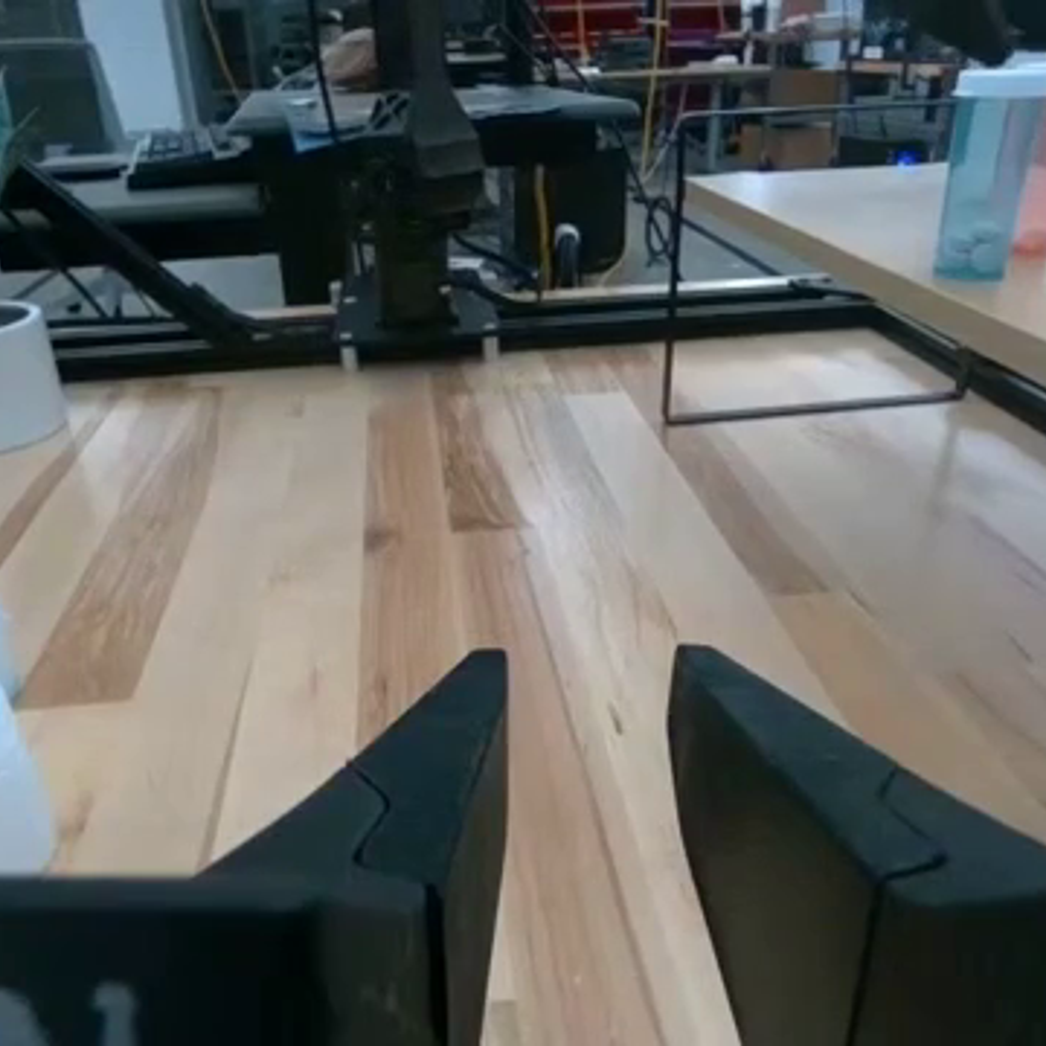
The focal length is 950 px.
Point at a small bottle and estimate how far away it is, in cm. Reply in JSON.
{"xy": [998, 91], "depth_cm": 28.7}
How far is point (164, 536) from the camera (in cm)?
49.0
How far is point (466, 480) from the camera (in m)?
0.532
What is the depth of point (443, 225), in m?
0.696
